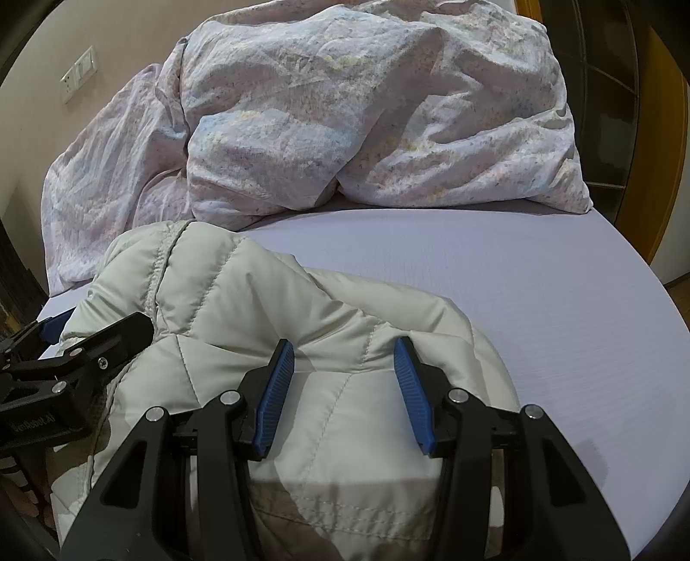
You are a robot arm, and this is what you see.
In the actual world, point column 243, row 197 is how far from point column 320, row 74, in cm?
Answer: 17 cm
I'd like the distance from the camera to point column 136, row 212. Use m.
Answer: 0.30 m
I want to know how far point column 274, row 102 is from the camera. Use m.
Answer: 0.24 m
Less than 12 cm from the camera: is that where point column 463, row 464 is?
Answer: yep
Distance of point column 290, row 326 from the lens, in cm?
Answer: 14 cm
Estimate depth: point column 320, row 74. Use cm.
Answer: 21 cm
